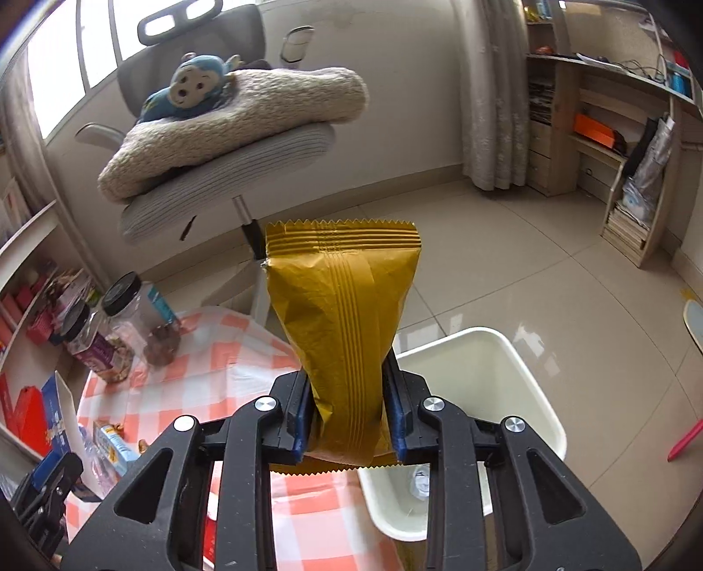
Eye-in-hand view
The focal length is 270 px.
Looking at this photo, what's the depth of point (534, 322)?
60.3 cm.
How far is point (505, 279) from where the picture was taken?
73.4 cm.
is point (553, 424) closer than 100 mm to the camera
No.
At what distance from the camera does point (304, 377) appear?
9.5 cm.
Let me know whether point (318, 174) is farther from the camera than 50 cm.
Yes.
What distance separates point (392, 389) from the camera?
8.7 cm.
